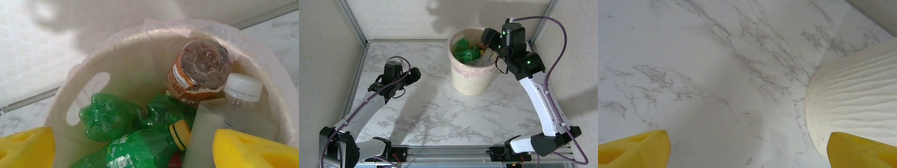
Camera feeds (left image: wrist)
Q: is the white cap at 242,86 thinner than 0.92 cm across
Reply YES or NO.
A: NO
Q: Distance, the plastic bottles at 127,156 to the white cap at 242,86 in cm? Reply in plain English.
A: From the plastic bottles at 127,156 to the white cap at 242,86 it is 13.9 cm.
